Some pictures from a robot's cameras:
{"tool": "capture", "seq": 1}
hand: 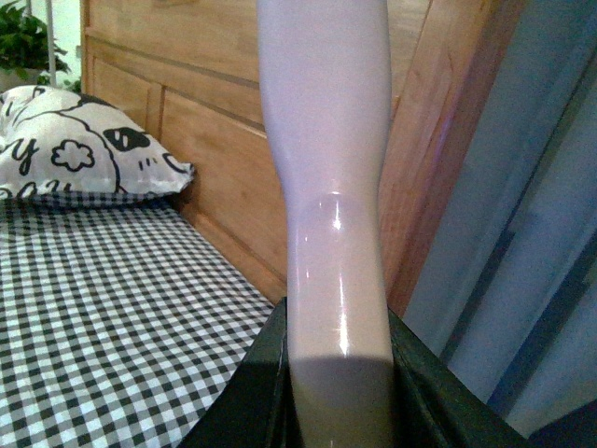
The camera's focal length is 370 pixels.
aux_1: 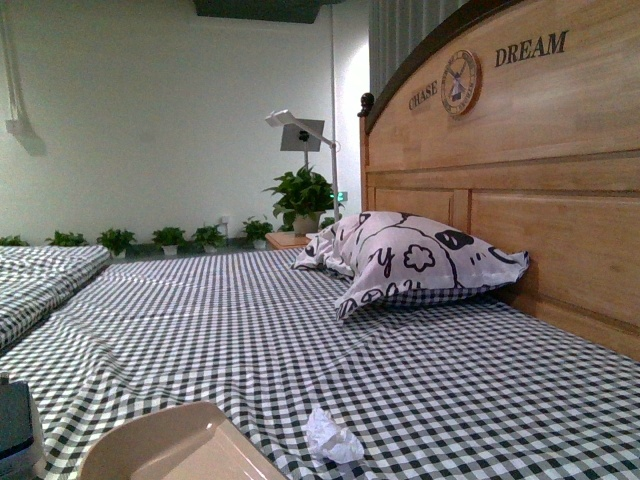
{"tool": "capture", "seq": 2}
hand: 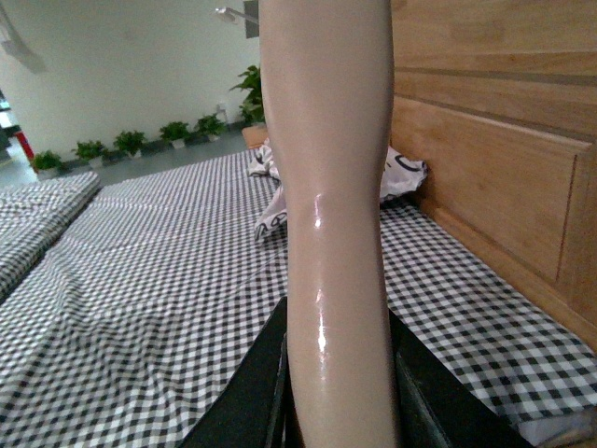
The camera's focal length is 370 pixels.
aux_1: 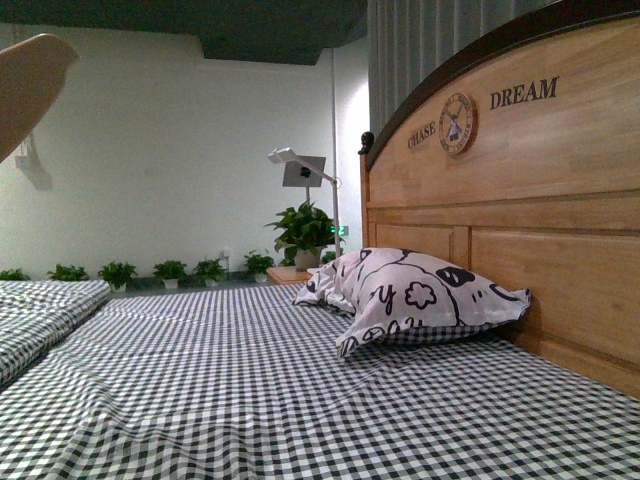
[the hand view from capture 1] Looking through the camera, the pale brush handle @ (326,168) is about 91 mm away.
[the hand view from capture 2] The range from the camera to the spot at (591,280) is 442 mm.
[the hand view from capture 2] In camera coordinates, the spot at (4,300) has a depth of 863 mm.
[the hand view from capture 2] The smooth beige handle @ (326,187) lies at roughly 90 mm from the camera.
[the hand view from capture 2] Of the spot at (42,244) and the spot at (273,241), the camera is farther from the spot at (42,244).
